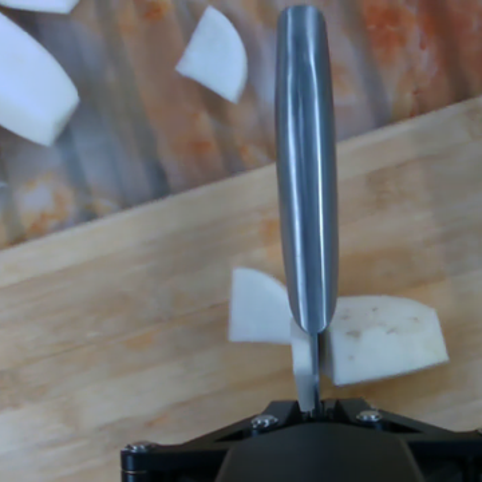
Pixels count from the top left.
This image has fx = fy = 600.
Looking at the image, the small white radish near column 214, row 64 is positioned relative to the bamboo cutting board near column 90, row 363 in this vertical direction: up.
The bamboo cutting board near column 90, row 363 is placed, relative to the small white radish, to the left in this shot.
